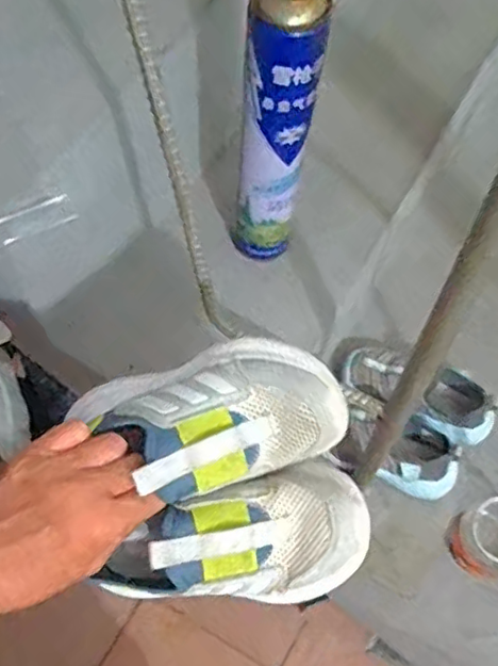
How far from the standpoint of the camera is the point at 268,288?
817 millimetres

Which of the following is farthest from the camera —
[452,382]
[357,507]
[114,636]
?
[114,636]

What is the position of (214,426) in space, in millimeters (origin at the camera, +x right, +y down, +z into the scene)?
(-22, 61, 425)

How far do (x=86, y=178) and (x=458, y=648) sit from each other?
838 mm

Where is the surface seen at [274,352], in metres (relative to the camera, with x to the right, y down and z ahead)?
(0.017, 0.013, 0.446)

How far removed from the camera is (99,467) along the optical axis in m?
0.401

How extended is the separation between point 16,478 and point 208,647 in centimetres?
97.4

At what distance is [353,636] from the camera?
1222mm

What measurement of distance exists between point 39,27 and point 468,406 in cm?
63.2

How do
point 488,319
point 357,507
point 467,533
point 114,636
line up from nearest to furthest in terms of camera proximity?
point 357,507 < point 467,533 < point 488,319 < point 114,636

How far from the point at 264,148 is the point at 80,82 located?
17.6 cm

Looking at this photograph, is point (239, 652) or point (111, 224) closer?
point (111, 224)

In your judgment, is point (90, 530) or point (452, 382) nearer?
point (90, 530)

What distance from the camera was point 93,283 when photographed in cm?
72.2

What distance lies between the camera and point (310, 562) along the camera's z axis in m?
0.421

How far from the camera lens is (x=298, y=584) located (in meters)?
0.429

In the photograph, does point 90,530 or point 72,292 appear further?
point 72,292

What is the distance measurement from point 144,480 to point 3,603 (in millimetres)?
108

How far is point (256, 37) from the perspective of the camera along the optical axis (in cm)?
53.5

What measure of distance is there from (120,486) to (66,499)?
0.037 meters

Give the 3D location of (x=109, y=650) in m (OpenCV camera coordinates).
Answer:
(-0.262, 0.593, 1.195)

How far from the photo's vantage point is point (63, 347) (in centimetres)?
73.4

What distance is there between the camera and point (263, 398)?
43.3 centimetres
